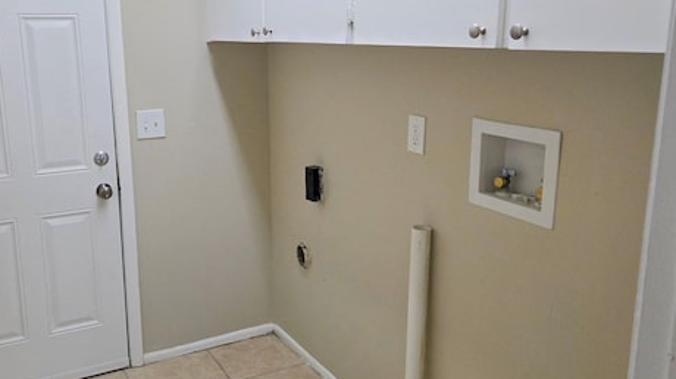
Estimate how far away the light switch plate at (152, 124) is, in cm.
264.5
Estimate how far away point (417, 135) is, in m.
1.941
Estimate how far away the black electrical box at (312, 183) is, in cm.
251.6
